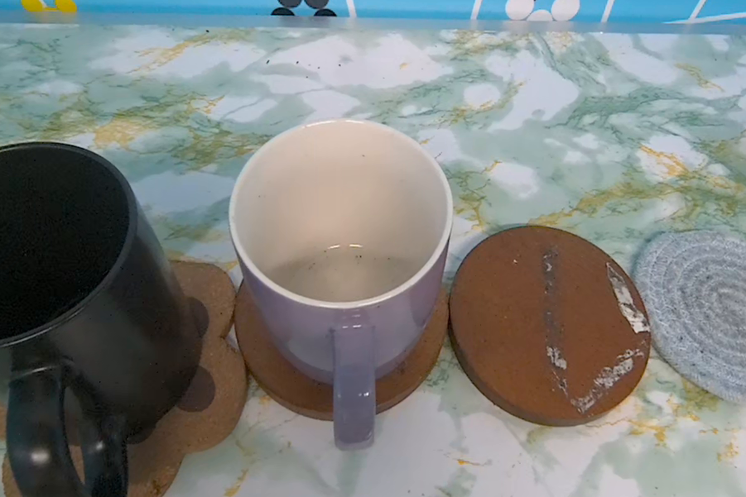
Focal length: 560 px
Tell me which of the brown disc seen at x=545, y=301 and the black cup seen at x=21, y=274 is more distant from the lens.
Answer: the brown disc
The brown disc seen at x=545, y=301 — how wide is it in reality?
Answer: 10.7 cm
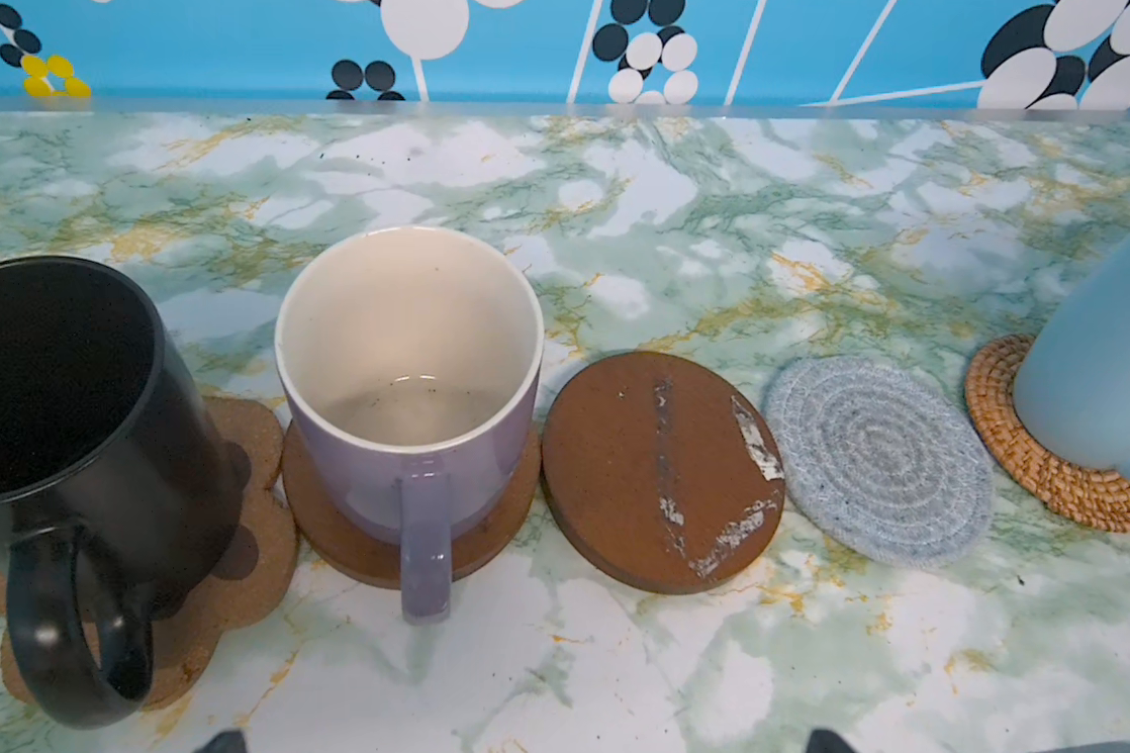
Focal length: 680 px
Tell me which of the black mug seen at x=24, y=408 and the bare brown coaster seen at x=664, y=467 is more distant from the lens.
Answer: the bare brown coaster
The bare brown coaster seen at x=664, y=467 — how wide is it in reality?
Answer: 10.8 cm
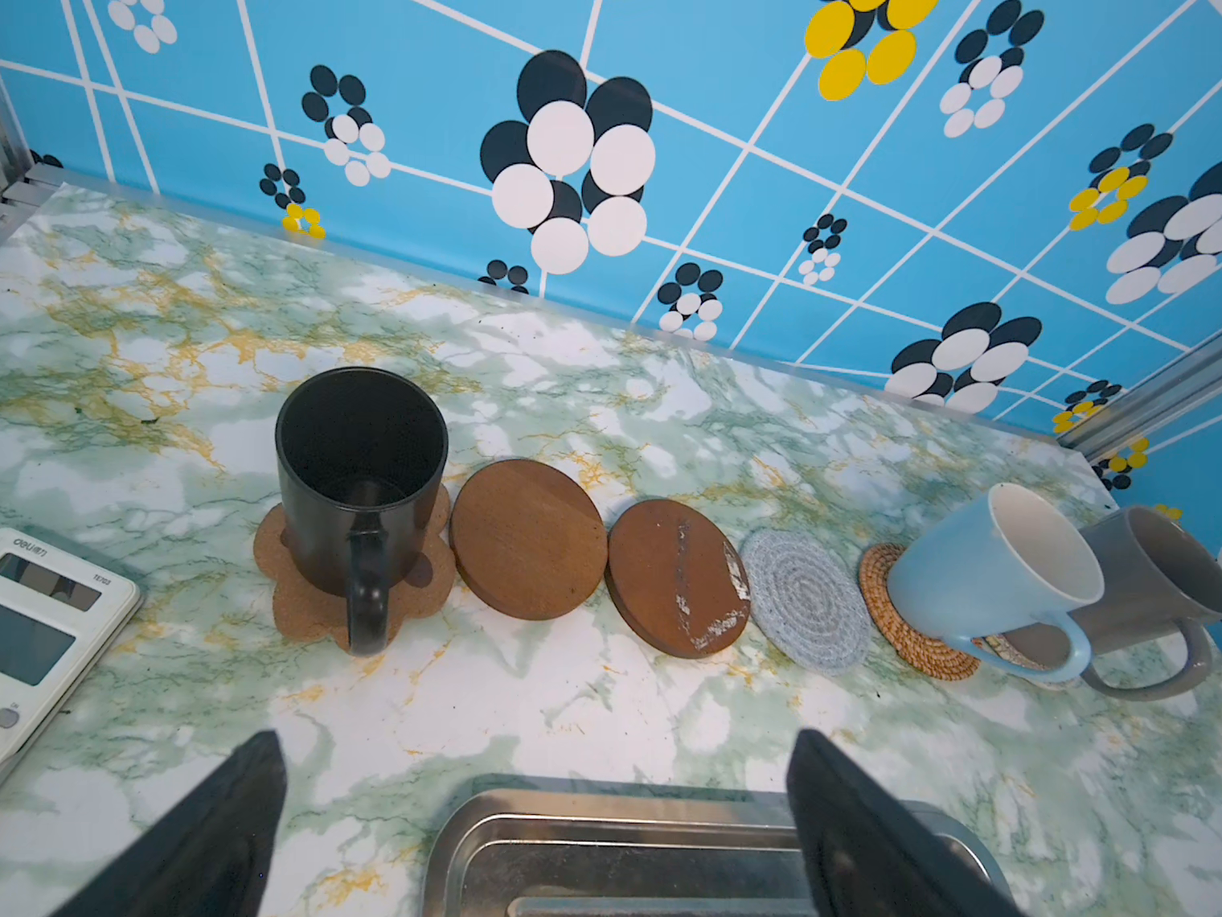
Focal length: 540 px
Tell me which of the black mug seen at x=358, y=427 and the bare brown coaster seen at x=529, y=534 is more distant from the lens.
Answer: the bare brown coaster
